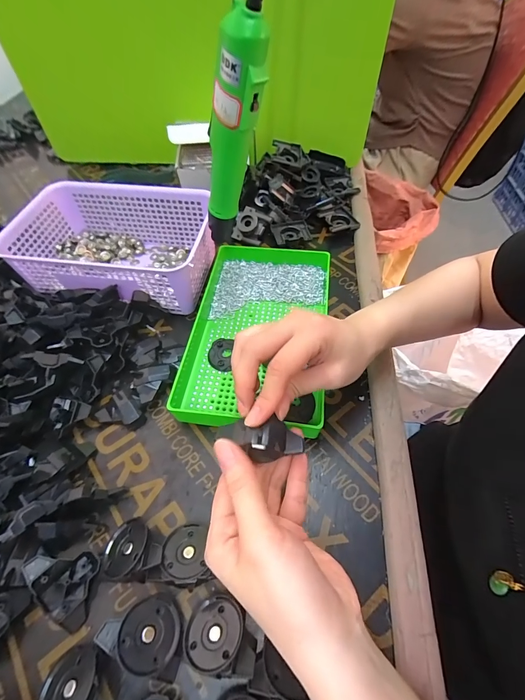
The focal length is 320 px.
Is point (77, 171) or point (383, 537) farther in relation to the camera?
point (77, 171)

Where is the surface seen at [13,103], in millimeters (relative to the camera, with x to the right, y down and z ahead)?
(-626, -619, 808)

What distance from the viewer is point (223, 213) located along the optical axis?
0.345 metres

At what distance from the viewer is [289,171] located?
1.662 feet

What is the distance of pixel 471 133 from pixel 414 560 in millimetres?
1105

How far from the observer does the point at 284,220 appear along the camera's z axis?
49.4 cm

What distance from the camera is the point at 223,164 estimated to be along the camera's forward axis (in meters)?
0.299

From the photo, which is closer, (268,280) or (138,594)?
(138,594)

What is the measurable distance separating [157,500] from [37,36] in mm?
643

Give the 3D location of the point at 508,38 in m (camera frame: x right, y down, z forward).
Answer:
(0.650, -0.824, 0.863)

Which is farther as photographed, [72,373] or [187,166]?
[187,166]

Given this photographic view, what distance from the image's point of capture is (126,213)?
0.459 meters

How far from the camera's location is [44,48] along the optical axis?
1.536ft

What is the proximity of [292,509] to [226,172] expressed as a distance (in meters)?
0.296

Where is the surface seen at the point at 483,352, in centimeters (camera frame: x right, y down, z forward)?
(38.5, 0.4, 56.4)

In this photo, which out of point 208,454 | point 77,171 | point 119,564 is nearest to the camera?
point 119,564

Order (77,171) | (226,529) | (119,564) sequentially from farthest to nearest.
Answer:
(77,171) > (119,564) > (226,529)

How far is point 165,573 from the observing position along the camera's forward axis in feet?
0.773

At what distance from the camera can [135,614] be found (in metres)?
0.227

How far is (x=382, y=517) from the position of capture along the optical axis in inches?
10.72

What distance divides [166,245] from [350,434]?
37.8 centimetres

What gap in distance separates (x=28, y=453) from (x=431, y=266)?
7.885ft

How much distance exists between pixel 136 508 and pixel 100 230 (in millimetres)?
399
